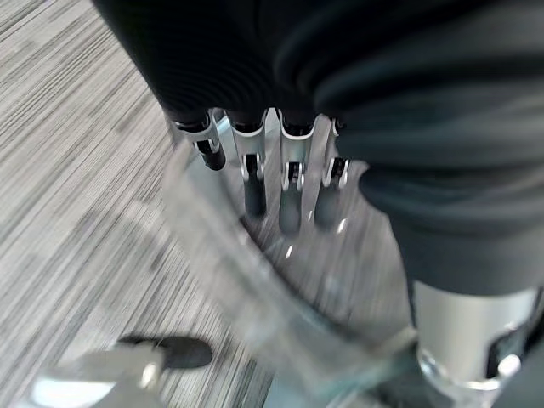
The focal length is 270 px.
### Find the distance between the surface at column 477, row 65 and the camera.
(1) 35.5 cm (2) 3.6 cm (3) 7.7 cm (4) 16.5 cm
(2) 3.6 cm

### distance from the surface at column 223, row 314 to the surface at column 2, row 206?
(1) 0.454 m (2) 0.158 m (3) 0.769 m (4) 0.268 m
(1) 0.454 m

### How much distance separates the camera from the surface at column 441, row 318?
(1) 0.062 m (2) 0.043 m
(1) 0.062 m

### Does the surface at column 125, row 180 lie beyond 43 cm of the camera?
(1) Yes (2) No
(1) Yes

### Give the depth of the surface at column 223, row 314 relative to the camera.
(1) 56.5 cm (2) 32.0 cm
(1) 56.5 cm

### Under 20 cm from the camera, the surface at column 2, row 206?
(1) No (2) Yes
(1) No

